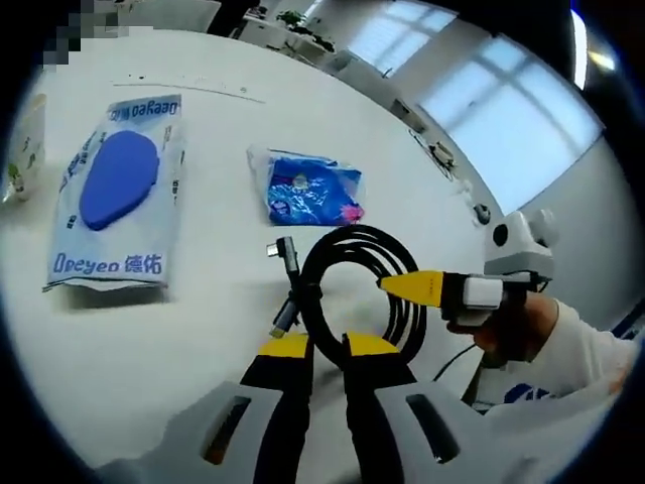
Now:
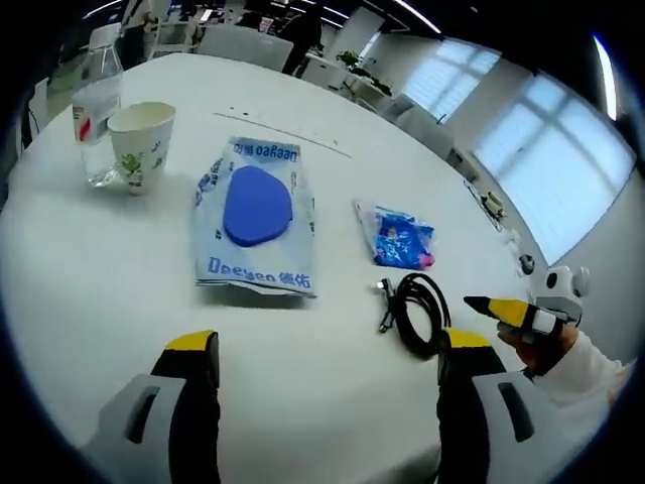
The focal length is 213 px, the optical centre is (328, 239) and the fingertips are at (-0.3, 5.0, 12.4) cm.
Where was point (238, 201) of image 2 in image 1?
[100, 175]
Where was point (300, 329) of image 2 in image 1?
[154, 330]
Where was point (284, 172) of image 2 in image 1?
[159, 129]
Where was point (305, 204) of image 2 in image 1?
[175, 160]
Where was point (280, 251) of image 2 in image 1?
[134, 227]
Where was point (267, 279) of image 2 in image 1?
[109, 269]
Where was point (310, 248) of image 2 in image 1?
[170, 216]
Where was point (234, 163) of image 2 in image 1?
[106, 133]
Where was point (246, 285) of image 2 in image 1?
[83, 283]
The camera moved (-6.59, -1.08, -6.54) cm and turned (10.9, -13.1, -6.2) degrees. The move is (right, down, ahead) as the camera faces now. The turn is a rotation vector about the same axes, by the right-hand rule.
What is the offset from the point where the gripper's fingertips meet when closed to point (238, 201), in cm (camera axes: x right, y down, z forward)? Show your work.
In image 1: (100, 175)
Lens distortion: too large to triangulate
Estimated depth ≈ 20.1 cm
Right of the camera ≈ -9.2 cm
Down from the camera ≈ -3.9 cm
From the fingertips = (right, down, depth) - fingertips = (-9.2, -3.9, 20.1) - (-0.3, 5.0, 12.4) = (-8.9, -8.9, 7.7) cm
Is that point where the fingertips would close? no
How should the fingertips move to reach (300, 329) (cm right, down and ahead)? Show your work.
In image 1: (154, 330)
Lens distortion: too large to triangulate
Estimated depth ≈ 17.0 cm
Right of the camera ≈ -2.4 cm
Down from the camera ≈ 7.7 cm
From the fingertips = (right, down, depth) - fingertips = (-2.4, 7.7, 17.0) - (-0.3, 5.0, 12.4) = (-2.1, 2.7, 4.6) cm
Is that point where the fingertips would close? no
